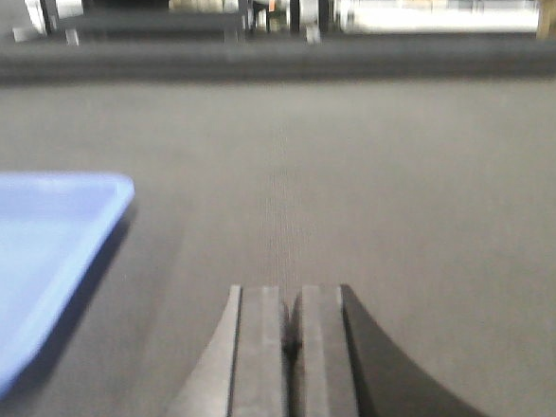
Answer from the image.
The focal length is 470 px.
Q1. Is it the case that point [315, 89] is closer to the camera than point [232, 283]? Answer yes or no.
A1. No

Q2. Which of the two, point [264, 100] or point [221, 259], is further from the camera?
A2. point [264, 100]

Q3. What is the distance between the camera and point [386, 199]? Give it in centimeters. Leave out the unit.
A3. 46.1

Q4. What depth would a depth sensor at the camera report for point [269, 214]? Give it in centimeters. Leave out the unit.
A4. 44.0

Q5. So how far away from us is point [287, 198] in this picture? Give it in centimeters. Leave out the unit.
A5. 47.2

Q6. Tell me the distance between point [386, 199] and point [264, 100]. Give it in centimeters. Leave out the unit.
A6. 40.6

